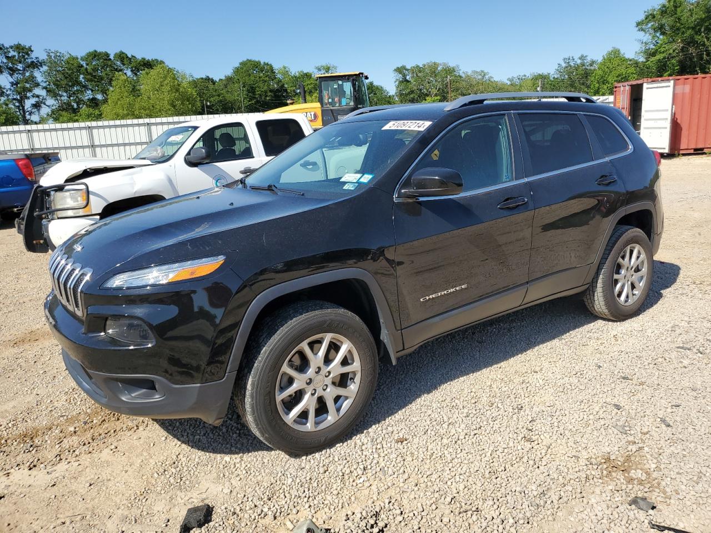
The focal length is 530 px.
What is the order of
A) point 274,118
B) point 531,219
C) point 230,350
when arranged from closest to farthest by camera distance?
1. point 230,350
2. point 531,219
3. point 274,118

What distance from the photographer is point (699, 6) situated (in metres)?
36.6

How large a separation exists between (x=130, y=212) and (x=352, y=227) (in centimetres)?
161

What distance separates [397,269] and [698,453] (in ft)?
6.09

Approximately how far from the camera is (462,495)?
8.46ft

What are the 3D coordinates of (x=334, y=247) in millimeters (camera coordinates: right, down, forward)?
(-114, -102, 2836)

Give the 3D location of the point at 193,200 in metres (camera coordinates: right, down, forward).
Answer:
(-1.09, -0.45, 3.57)

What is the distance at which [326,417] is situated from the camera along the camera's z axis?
9.65 feet

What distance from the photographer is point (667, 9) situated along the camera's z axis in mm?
39094

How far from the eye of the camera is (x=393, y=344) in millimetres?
3137

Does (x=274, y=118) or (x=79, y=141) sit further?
(x=79, y=141)

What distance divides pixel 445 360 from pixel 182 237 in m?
2.23

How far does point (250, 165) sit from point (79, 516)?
5336 mm

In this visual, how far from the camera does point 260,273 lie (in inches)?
104

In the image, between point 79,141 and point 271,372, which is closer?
point 271,372

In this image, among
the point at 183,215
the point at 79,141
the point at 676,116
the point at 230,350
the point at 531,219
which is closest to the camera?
the point at 230,350

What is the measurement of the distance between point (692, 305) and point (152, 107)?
59.0 metres

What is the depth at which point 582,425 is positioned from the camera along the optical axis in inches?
122

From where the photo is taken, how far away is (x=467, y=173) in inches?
137

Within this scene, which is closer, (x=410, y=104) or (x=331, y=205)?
(x=331, y=205)

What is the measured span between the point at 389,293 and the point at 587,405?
4.82 ft

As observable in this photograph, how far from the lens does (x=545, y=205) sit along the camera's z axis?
148 inches

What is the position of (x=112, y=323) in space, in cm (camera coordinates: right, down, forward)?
(-115, 27, 252)
